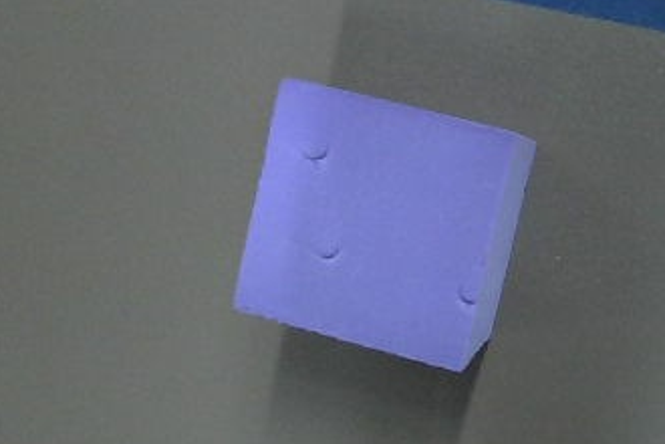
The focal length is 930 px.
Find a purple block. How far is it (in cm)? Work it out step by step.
Pixel: (387, 200)
Opposite edges: (353, 341), (410, 108)
Size in pixels = sqrt((410 - 353)**2 + (341 - 108)**2) = 240 px
True size ~ 5.9 cm
Depth = focal length * true size / size in pixels = 930 * 5.9 / 240 = 22.9 cm
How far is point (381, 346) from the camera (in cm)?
23.0
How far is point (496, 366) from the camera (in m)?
0.286
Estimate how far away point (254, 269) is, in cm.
23.5
